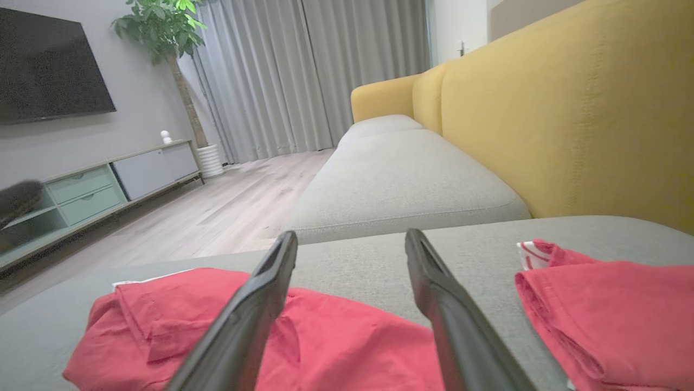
depth of the spot at (200, 245) 1.44 m.
How far is the spot at (363, 183) from where the picture was taken? 0.69 m.
Depth of the spot at (224, 135) from the viewer? 3.72 m.
The spot at (241, 159) vs the spot at (299, 340): is the first one nearer the camera? No.
